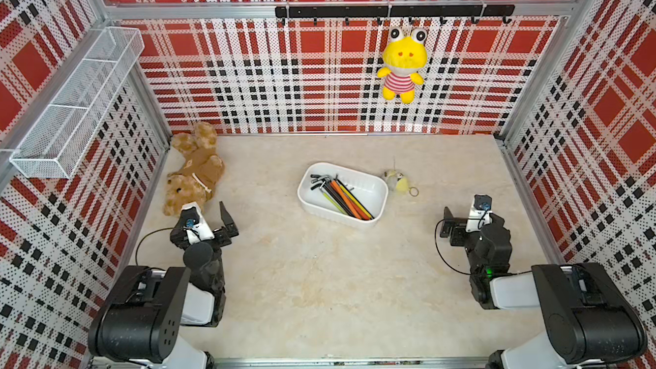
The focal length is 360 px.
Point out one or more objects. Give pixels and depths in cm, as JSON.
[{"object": "black hook rail", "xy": [378, 12], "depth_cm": 90.0}, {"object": "yellow frog plush toy", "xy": [404, 54], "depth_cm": 93.0}, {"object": "white wire mesh basket", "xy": [52, 149], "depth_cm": 69.5}]
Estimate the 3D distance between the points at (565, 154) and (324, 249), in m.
0.72
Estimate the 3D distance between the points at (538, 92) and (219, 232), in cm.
100.0
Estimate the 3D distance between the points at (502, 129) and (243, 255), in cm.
96.1
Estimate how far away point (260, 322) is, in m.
0.86
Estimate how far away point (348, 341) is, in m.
0.82
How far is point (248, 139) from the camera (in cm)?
127.6
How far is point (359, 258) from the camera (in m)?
0.96
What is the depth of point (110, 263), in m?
0.96
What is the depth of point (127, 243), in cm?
104.0
